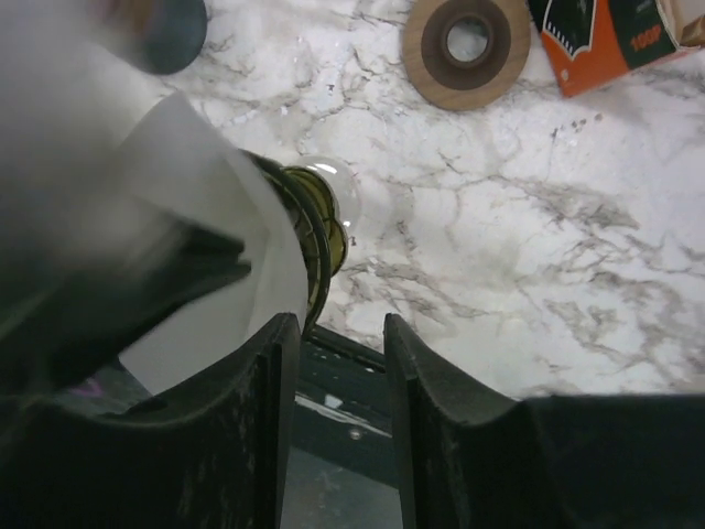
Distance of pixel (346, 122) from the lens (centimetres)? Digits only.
38.1

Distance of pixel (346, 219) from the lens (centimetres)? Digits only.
40.4

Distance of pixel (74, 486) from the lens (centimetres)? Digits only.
3.9

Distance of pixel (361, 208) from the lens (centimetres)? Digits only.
39.9

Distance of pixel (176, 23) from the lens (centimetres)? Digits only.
33.8

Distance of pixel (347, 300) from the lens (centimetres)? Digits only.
42.4

